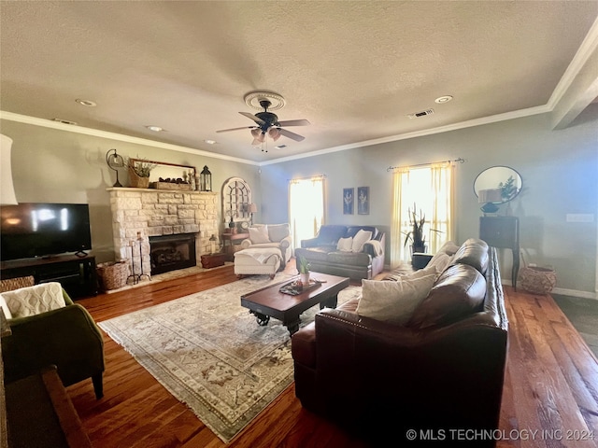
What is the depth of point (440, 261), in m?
2.602
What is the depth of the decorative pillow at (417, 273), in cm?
192.8
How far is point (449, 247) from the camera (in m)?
3.088
